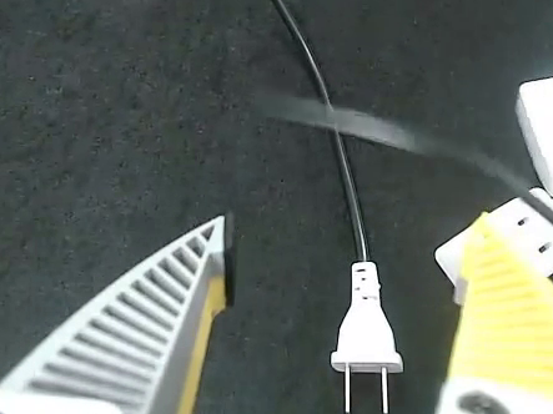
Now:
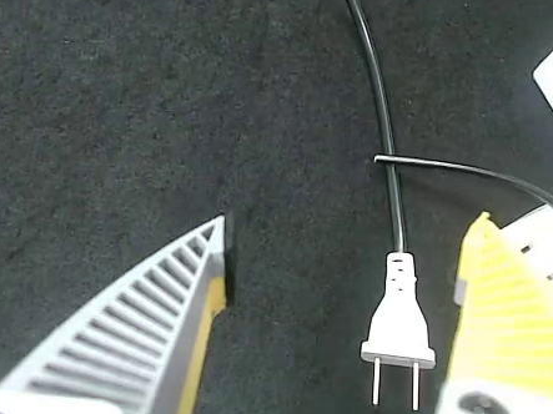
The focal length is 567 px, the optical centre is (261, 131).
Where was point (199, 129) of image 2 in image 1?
[164, 154]
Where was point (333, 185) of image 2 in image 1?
[297, 201]
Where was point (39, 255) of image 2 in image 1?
[11, 287]
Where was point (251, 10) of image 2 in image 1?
[210, 38]
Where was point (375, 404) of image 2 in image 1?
[347, 412]
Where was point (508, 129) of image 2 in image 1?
[461, 137]
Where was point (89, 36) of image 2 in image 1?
[53, 71]
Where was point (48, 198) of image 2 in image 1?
[18, 231]
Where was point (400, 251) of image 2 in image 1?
[363, 260]
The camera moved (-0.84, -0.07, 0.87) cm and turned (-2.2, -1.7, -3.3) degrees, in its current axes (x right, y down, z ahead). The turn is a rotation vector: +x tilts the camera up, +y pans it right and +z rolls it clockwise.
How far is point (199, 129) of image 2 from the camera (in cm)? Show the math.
Match in image 1: (164, 154)
Lens distortion: small
With the camera's turn undone = (164, 154) rotated by (2.2, 1.7, 3.3) degrees = (181, 127)
Parallax in x = 181 − 199 = -18 px
Pixels from centre = 181 − 261 = -80 px
Depth = (focal length × move right − pixels from centre × move ahead) ÷ parallax = (567 × (-0.84) − (-80) × 0.87) ÷ (-18) = (-476.28 − (-69.6)) ÷ (-18) = -406.68 ÷ (-18) = 22.6 cm
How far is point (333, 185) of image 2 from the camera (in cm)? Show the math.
Match in image 1: (297, 201)
Lens distortion: small
With the camera's turn undone = (297, 201) rotated by (2.2, 1.7, 3.3) degrees = (310, 182)
Parallax in x = 310 − 333 = -23 px
Pixels from centre = 310 − 261 = 49 px
Depth = (focal length × move right − pixels from centre × move ahead) ÷ parallax = (567 × (-0.84) − 49 × 0.87) ÷ (-23) = (-476.28 − 42.63) ÷ (-23) = -518.91 ÷ (-23) = 22.6 cm
